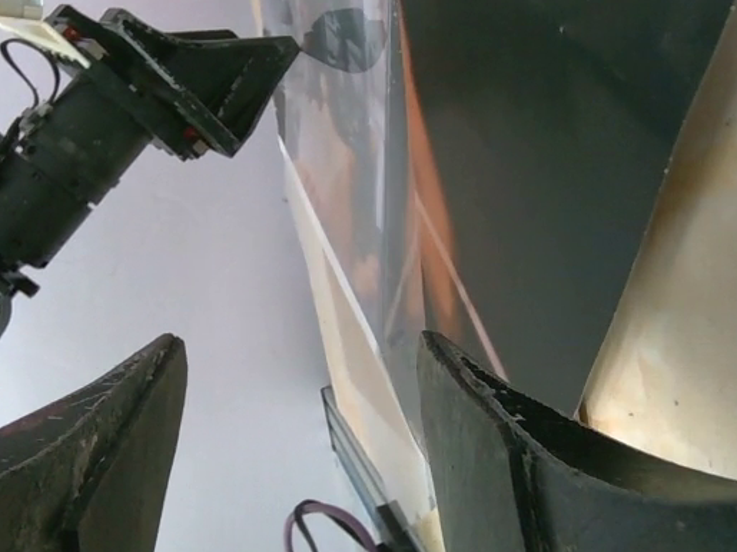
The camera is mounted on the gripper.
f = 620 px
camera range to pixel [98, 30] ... 29.3 cm
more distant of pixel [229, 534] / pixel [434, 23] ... pixel [229, 534]
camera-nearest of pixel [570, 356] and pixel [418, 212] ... pixel [570, 356]
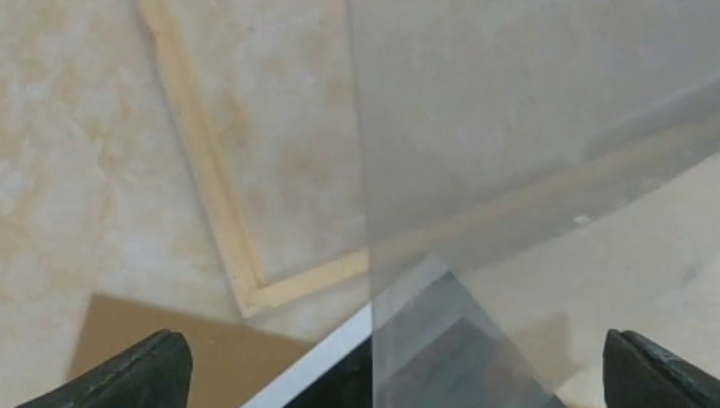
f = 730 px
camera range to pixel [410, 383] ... 46.0 cm
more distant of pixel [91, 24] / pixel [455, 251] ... pixel [91, 24]
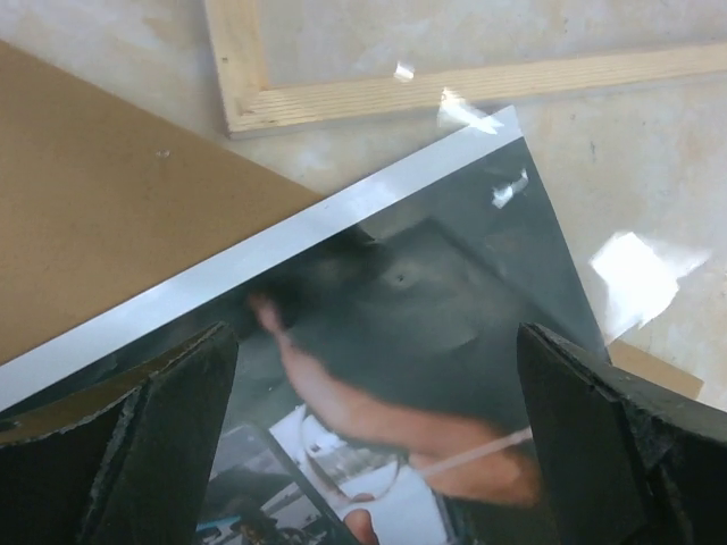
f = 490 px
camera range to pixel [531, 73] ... 24.1 cm
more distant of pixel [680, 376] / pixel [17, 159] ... pixel [680, 376]
